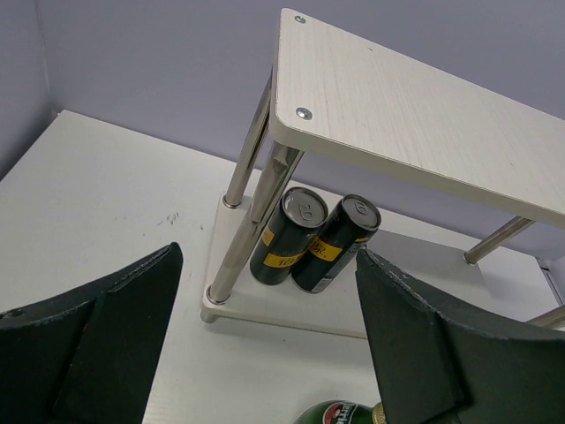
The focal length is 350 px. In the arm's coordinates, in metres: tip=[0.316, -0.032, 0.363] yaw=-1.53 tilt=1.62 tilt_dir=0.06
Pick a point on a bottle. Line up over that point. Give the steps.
Bottle: at (334, 411)
Going straight down, the gripper lands at: (170, 420)
Error right in the image ≈ 0.154 m
Error up in the image ≈ 0.003 m
Image right, in the arm's axes = (cos(yaw), sin(yaw)) = (cos(-1.53), sin(-1.53)) = (0.041, -0.999)
Image up, in the arm's axes = (-sin(yaw), cos(yaw)) = (0.999, 0.041)
Move = error right · image right + error up · image up = 0.154 · (0.041, -0.999) + 0.003 · (0.999, 0.041) = (0.009, -0.154) m
New position = tip + move = (0.316, -0.032) + (0.009, -0.154) = (0.325, -0.186) m
Distance to move = √(0.009² + (-0.154)²) = 0.154 m
Lined up to begin with (within 0.02 m)? 0.154 ≥ 0.02, so no
